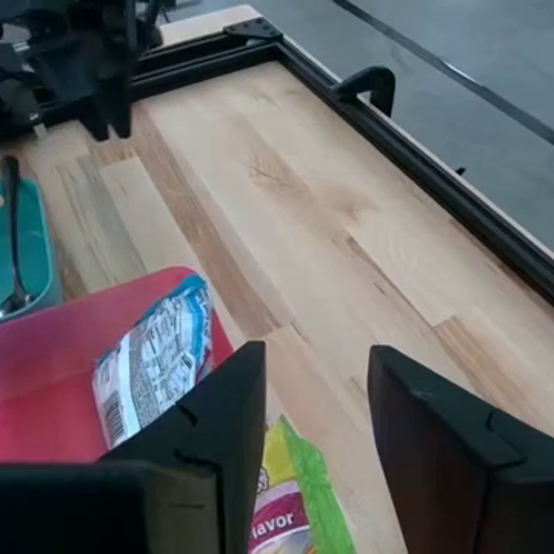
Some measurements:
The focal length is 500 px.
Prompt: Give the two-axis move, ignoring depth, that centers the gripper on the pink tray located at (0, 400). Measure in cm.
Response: left 20.4 centimetres, down 15.0 centimetres

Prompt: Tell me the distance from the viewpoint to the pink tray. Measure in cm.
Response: about 35.4 centimetres

